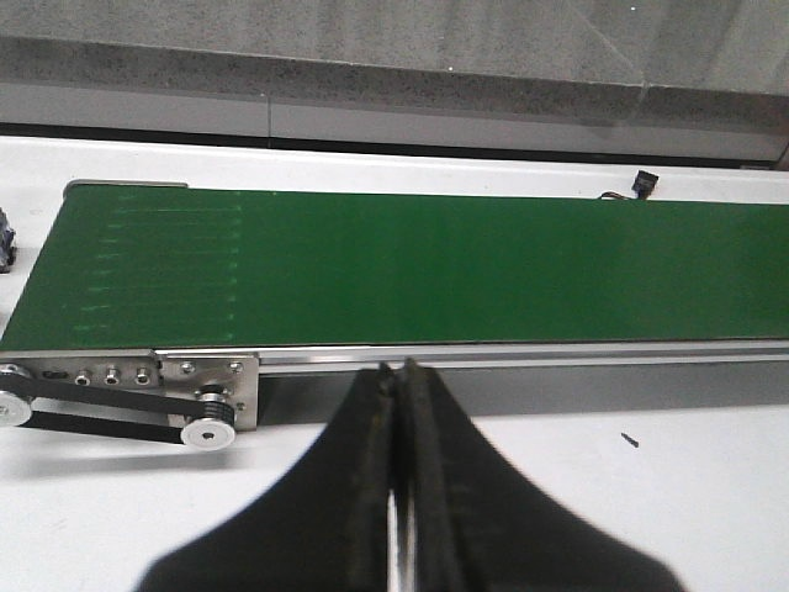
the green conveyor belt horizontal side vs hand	Left
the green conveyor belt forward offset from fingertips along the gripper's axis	25.0cm
